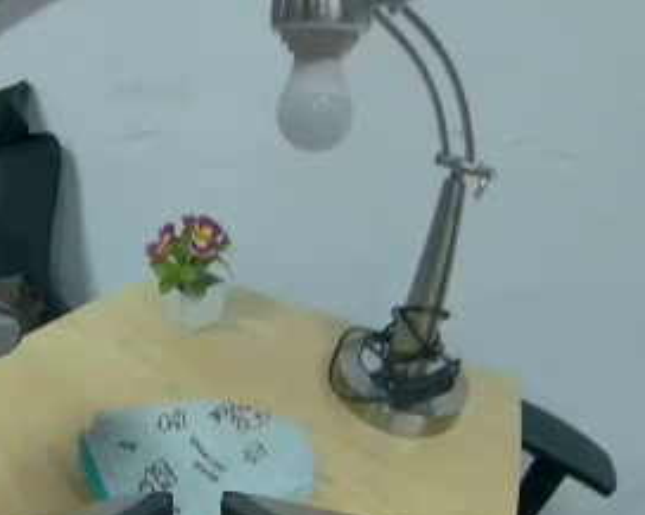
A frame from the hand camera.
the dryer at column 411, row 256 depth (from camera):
no dryer in view
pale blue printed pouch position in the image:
column 202, row 449
